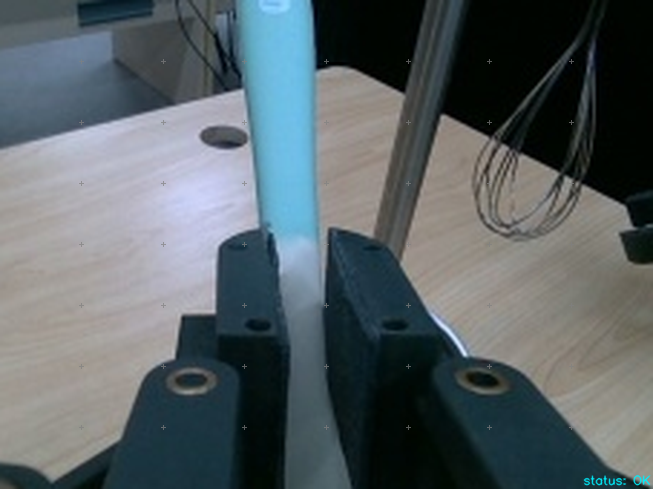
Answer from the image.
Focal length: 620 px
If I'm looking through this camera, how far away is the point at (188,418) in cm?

approximately 6.3 centimetres

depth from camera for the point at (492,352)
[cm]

approximately 43.6 centimetres

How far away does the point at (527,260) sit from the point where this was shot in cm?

approximately 52.6 centimetres

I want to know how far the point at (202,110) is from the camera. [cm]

approximately 65.6 centimetres

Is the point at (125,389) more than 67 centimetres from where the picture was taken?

no

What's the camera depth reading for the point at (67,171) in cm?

approximately 53.0 centimetres

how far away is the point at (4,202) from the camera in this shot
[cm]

approximately 47.9 centimetres

